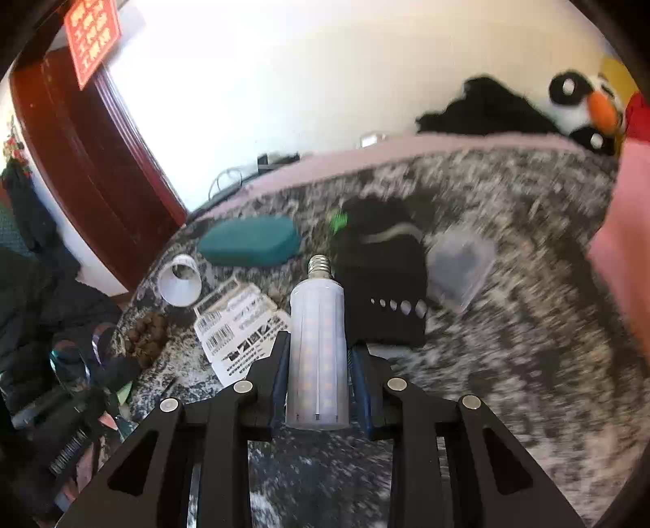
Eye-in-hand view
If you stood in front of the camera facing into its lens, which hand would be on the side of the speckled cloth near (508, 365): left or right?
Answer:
Left
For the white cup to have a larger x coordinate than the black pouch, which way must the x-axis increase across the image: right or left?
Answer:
Left
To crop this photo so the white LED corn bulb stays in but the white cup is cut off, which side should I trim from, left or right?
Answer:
Left
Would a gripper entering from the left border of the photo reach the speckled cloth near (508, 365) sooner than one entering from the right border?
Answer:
No
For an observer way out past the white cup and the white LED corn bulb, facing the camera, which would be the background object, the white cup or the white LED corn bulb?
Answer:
The white LED corn bulb
